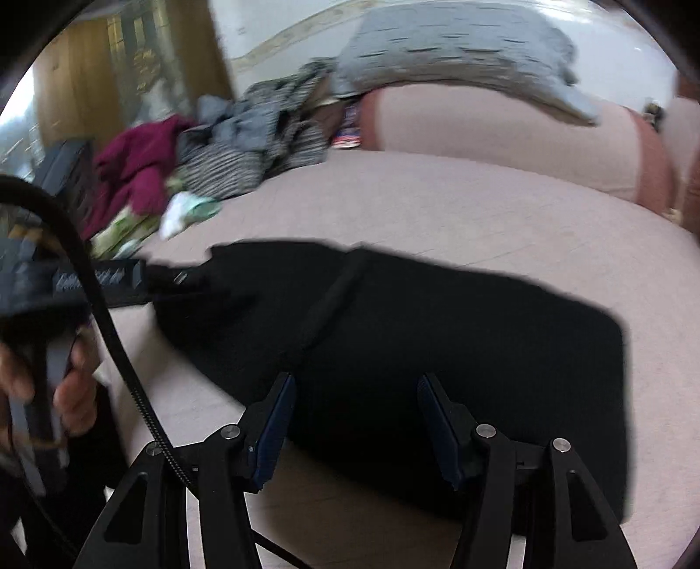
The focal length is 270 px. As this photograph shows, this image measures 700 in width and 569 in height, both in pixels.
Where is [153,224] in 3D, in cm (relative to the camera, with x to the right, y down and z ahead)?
(-44.1, -18.7, 46.8)

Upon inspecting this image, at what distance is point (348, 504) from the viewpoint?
105mm

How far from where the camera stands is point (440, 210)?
0.295 metres

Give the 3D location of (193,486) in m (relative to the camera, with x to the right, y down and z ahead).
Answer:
(-0.043, 0.048, 0.052)

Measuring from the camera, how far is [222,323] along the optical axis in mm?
193

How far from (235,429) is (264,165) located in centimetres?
57.6

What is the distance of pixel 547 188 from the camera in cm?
31.6

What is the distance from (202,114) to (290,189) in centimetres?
42.4

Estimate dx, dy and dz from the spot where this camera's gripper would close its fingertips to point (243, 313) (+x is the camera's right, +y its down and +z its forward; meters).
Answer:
(-0.082, -0.032, 0.066)

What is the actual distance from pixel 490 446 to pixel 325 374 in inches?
3.91

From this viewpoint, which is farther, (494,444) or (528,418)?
(528,418)

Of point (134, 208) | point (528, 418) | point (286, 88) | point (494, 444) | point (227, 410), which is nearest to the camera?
point (494, 444)

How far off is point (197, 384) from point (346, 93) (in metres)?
0.763

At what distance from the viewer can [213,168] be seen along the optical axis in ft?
1.589

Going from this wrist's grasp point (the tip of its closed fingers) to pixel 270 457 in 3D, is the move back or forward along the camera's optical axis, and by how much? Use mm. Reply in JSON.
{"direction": "back", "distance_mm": 56}

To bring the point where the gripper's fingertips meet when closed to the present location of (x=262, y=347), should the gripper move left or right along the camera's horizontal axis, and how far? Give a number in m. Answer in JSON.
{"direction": "left", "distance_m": 0.058}

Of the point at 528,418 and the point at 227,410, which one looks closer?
the point at 528,418

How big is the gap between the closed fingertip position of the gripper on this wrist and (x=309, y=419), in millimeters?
32

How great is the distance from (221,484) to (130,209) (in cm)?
60.2

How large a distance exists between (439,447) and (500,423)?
5.2 cm

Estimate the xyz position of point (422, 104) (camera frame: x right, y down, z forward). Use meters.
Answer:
(0.167, -0.469, 0.476)

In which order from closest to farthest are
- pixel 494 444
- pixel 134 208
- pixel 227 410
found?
pixel 494 444
pixel 227 410
pixel 134 208

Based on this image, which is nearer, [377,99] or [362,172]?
[362,172]

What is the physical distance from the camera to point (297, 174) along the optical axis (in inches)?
20.23

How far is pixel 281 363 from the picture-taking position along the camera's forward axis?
0.157m

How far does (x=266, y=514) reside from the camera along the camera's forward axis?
0.104 m

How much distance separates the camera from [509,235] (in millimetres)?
238
